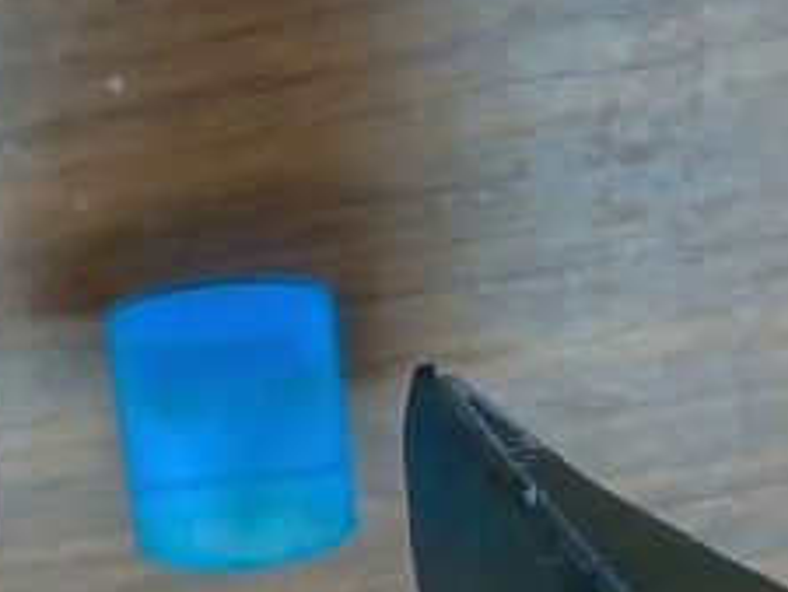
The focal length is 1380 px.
- Judging by the image, how wide do you think the small blue cap is?
- approximately 2.6 cm
- how far away is the small blue cap from the camera in this shot
- approximately 15.5 cm
